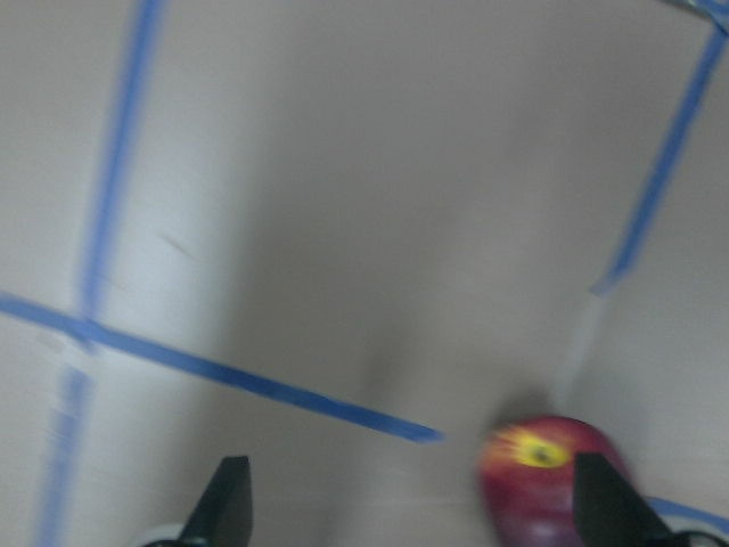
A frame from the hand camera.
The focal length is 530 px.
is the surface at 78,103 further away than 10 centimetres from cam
Yes

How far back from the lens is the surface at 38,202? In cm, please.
21.6 centimetres

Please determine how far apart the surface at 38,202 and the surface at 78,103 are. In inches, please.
1.7 inches

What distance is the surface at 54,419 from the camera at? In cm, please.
23.9 centimetres

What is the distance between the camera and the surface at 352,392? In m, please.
0.247 metres

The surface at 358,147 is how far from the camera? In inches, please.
8.8 inches

